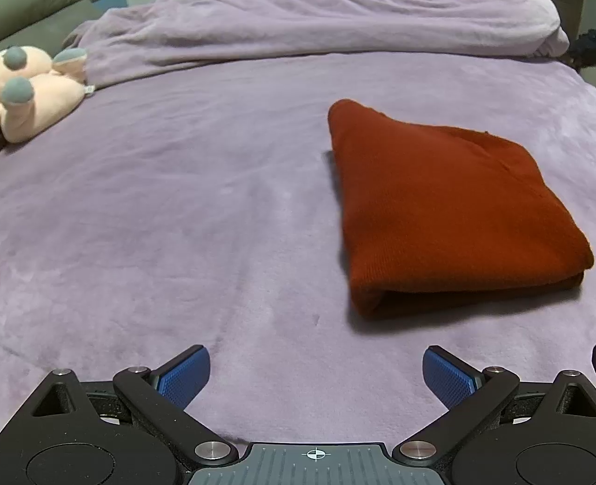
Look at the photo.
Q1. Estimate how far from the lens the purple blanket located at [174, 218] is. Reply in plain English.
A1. Around 36 cm.

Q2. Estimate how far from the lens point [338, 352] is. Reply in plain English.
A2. Around 24 cm.

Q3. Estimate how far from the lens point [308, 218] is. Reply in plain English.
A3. Around 34 cm.

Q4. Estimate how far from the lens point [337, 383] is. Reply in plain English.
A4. Around 22 cm.

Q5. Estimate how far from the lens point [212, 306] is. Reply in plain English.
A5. Around 28 cm.

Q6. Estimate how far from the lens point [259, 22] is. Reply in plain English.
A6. Around 73 cm.

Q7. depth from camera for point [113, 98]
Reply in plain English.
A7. 70 cm, roughly.

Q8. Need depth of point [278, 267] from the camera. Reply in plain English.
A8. About 30 cm.

